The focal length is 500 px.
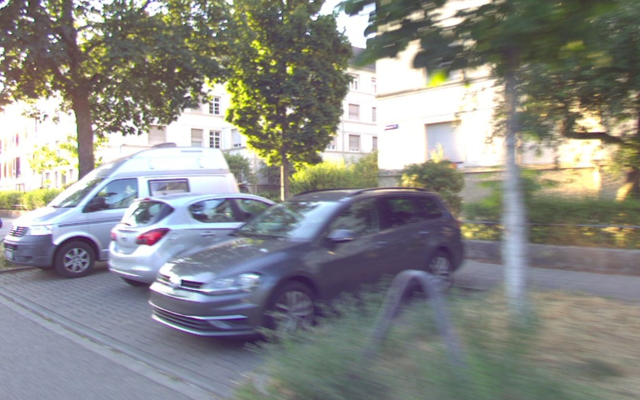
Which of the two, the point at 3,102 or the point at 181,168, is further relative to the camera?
the point at 3,102

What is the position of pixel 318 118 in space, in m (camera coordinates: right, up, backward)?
(-0.06, 2.57, -16.09)

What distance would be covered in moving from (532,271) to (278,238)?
15.9 feet

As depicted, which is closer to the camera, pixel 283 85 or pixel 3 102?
pixel 3 102

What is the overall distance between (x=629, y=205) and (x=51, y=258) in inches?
386

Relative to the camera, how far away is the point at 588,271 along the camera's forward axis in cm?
796

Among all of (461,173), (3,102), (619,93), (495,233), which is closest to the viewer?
(619,93)

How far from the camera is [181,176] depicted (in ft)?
35.4

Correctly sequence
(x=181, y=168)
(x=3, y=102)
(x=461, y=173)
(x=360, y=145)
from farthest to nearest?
(x=360, y=145) → (x=461, y=173) → (x=3, y=102) → (x=181, y=168)

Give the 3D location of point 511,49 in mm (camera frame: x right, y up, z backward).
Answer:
(1739, 1334, -4485)

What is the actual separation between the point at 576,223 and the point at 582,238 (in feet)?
0.94

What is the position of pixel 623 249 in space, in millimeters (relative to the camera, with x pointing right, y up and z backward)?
(4776, -753, -7866)

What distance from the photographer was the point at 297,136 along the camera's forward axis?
631 inches

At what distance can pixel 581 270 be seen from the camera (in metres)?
8.03

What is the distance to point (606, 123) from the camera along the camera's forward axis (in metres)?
9.55

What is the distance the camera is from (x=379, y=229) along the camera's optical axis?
5824 millimetres

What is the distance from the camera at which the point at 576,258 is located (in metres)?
8.41

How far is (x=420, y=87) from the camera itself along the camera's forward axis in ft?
61.2

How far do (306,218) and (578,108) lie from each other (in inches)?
222

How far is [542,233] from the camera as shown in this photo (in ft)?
29.4

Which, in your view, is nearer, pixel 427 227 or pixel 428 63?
pixel 428 63

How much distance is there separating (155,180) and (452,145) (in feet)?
37.2

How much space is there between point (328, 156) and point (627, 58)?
14487 mm
